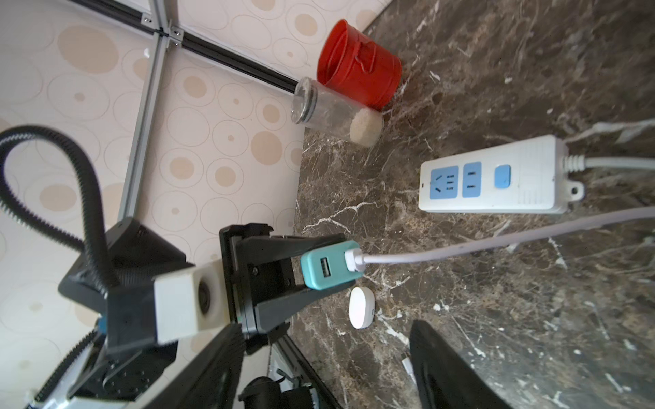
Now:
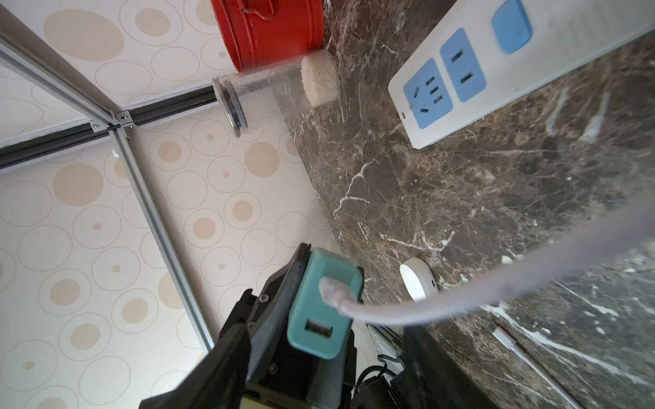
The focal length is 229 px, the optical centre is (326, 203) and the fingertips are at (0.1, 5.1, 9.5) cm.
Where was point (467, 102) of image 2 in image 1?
[465, 198]
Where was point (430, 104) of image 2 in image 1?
[443, 188]
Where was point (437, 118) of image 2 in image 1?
[443, 197]
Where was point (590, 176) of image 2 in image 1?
[502, 269]
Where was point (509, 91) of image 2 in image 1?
[488, 204]
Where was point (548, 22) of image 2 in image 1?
[517, 185]
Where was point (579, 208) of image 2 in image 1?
[491, 286]
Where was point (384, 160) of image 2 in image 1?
[382, 207]
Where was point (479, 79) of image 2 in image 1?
[477, 191]
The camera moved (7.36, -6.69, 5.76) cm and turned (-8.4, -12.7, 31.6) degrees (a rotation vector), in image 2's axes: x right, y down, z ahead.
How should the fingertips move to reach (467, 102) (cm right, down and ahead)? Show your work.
In image 1: (465, 198)
Lens distortion: small
Without the rotation = (465, 198) rotated by (8.4, 12.7, -31.6) degrees = (512, 57)
Parallax in x = 512 - 467 = 45 px
Pixels from centre = 512 - 326 = 186 px
Depth = (focal length * move right - pixels from centre * move ahead) / parallax = (229 * 7.36 - 186 * 5.76) / 45 = (1685.44 - 1071.36) / 45 = 614.08 / 45 = 13.6 cm
Right of the camera: about 8.4 cm
Down from the camera: about -5.6 cm
Offset = (right, down, depth) - fingertips = (8.4, -5.6, 13.6) - (0.1, 5.1, 9.5) = (8.3, -10.7, 4.1) cm
Between the fingers? no
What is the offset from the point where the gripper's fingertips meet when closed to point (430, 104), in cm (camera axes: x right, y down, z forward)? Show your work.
In image 1: (443, 188)
Lens distortion: small
Without the rotation = (443, 188) rotated by (8.4, 12.7, -31.6) degrees = (479, 63)
Parallax in x = 479 - 430 = 49 px
Pixels from centre = 479 - 326 = 153 px
Depth = (focal length * move right - pixels from centre * move ahead) / parallax = (229 * 7.36 - 153 * 5.76) / 49 = (1685.44 - 881.28) / 49 = 804.16 / 49 = 16.4 cm
Right of the camera: about 7.5 cm
Down from the camera: about -6.6 cm
Offset = (right, down, depth) - fingertips = (7.5, -6.6, 16.4) - (0.1, 5.1, 9.5) = (7.4, -11.7, 6.9) cm
Between the fingers? no
